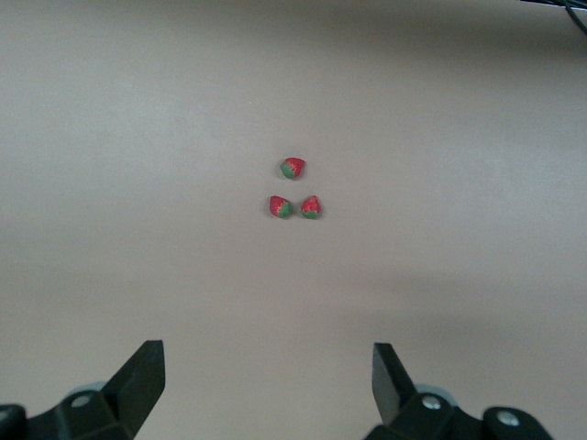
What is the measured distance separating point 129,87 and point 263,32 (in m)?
0.230

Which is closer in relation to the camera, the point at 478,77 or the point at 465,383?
the point at 478,77

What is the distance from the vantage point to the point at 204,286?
1.954 ft

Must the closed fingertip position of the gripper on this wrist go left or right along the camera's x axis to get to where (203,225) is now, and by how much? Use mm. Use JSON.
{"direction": "left", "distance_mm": 142}

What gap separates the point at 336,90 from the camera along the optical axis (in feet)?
1.843

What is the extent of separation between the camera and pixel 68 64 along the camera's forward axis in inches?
22.03

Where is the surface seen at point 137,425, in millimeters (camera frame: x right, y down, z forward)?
(-55, 71, 123)

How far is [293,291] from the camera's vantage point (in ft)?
1.955

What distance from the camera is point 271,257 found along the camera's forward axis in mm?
591

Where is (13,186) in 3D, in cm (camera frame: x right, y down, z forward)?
(-46.6, -5.8, 58.0)

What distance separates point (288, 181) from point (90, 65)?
0.366 meters

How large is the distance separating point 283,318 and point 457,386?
32.3 cm

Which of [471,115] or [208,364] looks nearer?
[471,115]

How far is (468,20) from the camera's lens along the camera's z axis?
549 mm

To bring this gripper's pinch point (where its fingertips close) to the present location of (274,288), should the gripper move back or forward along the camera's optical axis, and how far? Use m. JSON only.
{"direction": "forward", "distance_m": 0.432}

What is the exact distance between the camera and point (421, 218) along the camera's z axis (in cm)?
58.2

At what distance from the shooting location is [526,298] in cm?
59.3

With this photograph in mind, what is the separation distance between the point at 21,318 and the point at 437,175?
0.742 metres

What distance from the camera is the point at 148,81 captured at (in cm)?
56.2

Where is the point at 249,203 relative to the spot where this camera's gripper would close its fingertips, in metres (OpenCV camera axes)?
(-0.066, -0.088, 0.418)

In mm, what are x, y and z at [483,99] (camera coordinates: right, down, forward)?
(300, -195, 561)

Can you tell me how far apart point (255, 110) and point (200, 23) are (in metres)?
0.159

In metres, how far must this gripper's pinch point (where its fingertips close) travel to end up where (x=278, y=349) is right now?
0.470

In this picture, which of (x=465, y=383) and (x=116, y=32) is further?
(x=465, y=383)

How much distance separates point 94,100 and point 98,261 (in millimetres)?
264
